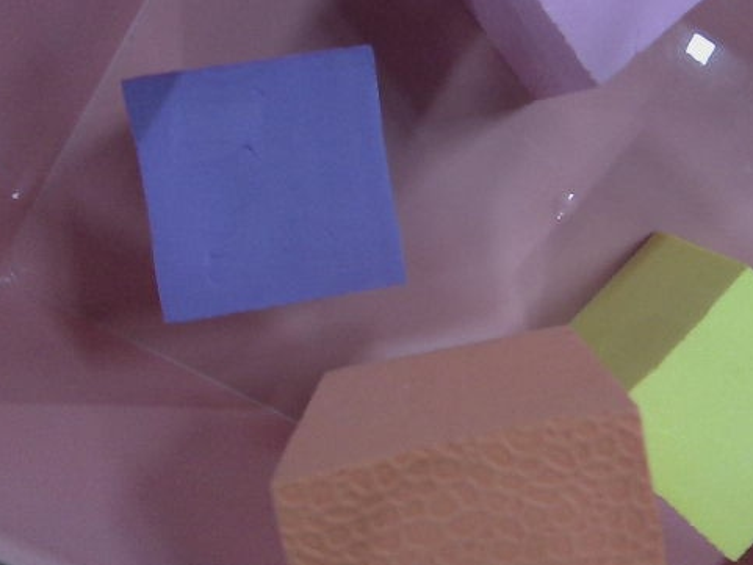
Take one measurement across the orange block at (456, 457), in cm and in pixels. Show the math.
True size ≈ 5.9 cm
Edge pixels: (284, 457), (644, 457)
Size in the image = 644 - 284 = 360 px
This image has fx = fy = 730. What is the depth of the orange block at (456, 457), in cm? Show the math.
Depth = focal length * true size / size in the image = 730 * 5.9 / 360 = 12.0 cm
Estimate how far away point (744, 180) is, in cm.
25.5
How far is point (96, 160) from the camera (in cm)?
23.1
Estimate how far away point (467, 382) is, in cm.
13.8
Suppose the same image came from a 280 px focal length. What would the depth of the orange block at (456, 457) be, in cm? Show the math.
Depth = focal length * true size / size in the image = 280 * 5.9 / 360 = 4.6 cm
